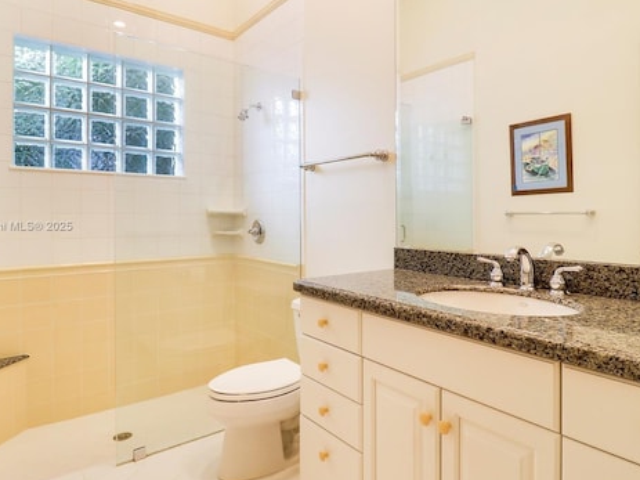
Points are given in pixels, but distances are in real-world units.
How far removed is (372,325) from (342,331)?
135mm

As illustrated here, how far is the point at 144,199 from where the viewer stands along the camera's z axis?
2319 millimetres

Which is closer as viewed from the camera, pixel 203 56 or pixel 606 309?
pixel 606 309

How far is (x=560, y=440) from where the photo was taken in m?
0.71

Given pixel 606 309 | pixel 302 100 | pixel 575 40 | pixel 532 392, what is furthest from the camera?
pixel 302 100

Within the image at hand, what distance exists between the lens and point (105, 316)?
7.92 feet

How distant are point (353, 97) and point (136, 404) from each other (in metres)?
1.90

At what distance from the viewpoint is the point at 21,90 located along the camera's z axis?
2283mm

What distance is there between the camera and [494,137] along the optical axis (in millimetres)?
1367

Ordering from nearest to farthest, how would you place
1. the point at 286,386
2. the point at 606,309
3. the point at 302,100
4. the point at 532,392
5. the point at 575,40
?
the point at 532,392, the point at 606,309, the point at 575,40, the point at 286,386, the point at 302,100

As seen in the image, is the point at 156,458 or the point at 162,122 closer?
the point at 156,458

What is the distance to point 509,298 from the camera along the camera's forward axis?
1190mm

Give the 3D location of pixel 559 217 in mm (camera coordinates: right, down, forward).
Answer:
(729, -69, 1193)

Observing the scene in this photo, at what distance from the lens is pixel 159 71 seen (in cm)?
241

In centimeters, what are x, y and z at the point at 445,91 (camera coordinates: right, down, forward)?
(49, -58, 153)

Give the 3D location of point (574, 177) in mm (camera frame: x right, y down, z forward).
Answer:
(755, -185, 1155)

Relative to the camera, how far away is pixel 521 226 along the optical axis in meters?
1.29

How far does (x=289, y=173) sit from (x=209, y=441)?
1450mm

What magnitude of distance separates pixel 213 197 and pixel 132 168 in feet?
1.59

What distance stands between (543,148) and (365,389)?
91cm

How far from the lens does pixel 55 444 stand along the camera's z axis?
2061 mm

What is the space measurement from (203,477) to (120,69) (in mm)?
2189
